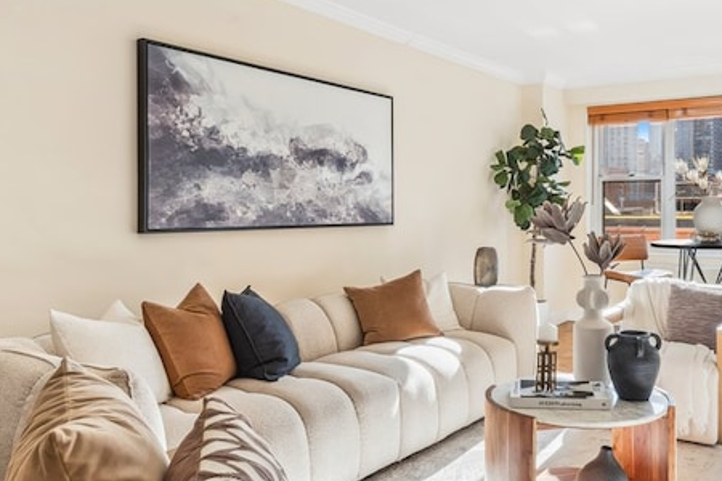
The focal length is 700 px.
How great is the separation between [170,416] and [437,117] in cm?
332

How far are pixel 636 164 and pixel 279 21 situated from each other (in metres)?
4.07

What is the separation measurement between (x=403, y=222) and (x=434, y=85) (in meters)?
1.13

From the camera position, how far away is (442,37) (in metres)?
5.12

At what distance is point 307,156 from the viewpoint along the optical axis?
416cm

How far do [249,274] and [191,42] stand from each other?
4.08 ft

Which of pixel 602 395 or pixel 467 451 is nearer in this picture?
pixel 602 395

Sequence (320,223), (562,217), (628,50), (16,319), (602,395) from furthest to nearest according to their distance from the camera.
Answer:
1. (628,50)
2. (320,223)
3. (562,217)
4. (16,319)
5. (602,395)

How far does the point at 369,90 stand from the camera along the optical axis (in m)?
4.65

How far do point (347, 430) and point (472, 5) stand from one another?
9.15ft

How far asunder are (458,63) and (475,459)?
3343 mm

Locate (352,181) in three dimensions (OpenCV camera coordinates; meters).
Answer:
(-0.02, -0.38, 4.46)

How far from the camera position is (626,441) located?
2.82 metres

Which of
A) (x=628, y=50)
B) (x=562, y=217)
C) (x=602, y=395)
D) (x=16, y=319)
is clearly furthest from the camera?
(x=628, y=50)

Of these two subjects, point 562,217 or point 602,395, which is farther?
point 562,217

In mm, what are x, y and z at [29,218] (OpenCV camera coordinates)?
(-1297, -99, 3062)

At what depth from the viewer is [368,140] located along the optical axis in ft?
15.1

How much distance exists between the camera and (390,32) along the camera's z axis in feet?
15.8

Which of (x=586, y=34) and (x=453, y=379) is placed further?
(x=586, y=34)

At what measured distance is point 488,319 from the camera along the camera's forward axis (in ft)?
13.8

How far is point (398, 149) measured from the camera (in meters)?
4.92

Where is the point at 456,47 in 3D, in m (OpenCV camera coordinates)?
(0.78, -1.54, 5.37)

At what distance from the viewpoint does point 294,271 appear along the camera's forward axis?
164 inches
